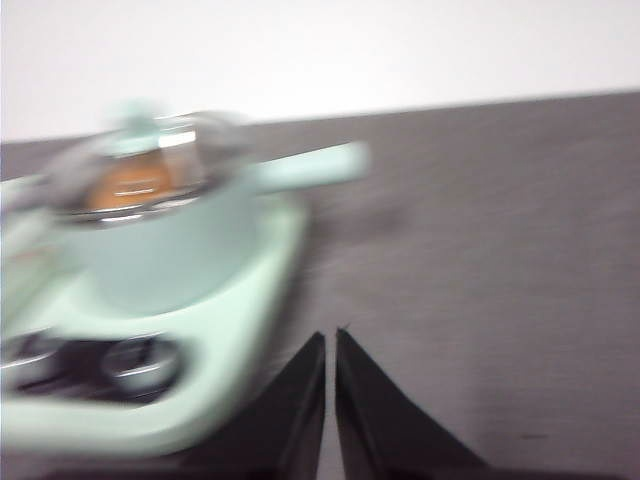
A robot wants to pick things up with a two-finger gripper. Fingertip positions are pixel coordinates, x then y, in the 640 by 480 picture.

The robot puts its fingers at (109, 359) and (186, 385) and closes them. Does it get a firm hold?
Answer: Yes

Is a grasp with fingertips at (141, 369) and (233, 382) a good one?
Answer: No

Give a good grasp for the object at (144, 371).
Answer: [[108, 359], [193, 375]]

